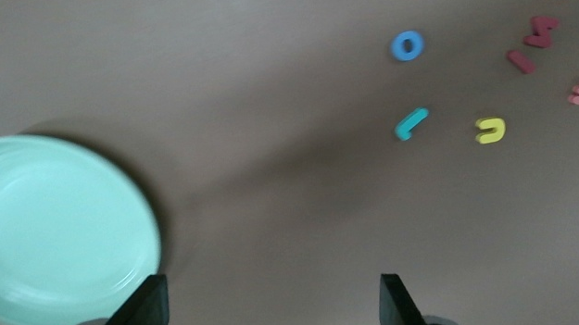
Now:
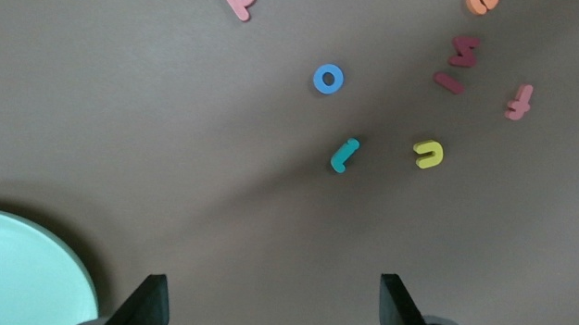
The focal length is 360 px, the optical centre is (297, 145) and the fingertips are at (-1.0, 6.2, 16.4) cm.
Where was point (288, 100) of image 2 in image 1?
[364, 63]
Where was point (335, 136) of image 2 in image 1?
[404, 103]
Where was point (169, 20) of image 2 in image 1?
out of view
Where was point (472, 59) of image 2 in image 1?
[547, 40]
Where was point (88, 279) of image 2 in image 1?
[151, 214]
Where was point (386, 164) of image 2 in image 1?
[449, 136]
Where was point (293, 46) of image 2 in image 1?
[377, 10]
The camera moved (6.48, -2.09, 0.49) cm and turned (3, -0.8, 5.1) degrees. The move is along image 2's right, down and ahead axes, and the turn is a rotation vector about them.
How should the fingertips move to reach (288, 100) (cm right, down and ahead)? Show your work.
In image 1: (364, 63)
Lens distortion: small
With the camera's turn undone = (364, 63) rotated by (-3, 0.8, -5.1) degrees = (362, 77)
Disparity in x = 362 - 288 = 74 px
Pixels from centre = 362 - 297 = 65 px
Depth = (focal length * move right - pixels from centre * move ahead) / disparity = (360 * 6.48 - 65 * 0.49) / 74 = (2332.8 - 31.85) / 74 = 2300.95 / 74 = 31.1 cm
Right of the camera = (x - centre x) * depth / focal length = (288 - 297) * 31.1 / 360 = -0.8 cm
Down from the camera = (y - centre y) * depth / focal length = (100 - 145) * 31.1 / 360 = -3.9 cm
From the fingertips = (right, down, depth) - fingertips = (-0.8, -3.9, 31.1) - (-1.0, 6.2, 16.4) = (0.2, -10.1, 14.7) cm
Between the fingers? no
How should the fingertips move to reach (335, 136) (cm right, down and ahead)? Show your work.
In image 1: (404, 103)
Lens distortion: small
With the camera's turn undone = (404, 103) rotated by (-3, 0.8, -5.1) degrees = (406, 112)
Disparity in x = 406 - 335 = 71 px
Pixels from centre = 406 - 297 = 109 px
Depth = (focal length * move right - pixels from centre * move ahead) / disparity = (360 * 6.48 - 109 * 0.49) / 71 = (2332.8 - 53.41) / 71 = 2279.39 / 71 = 32.1 cm
Right of the camera = (x - centre x) * depth / focal length = (335 - 297) * 32.1 / 360 = 3.4 cm
Down from the camera = (y - centre y) * depth / focal length = (136 - 145) * 32.1 / 360 = -0.8 cm
From the fingertips = (right, down, depth) - fingertips = (3.4, -0.8, 32.1) - (-1.0, 6.2, 16.4) = (4.4, -7.0, 15.7) cm
Between the fingers? no
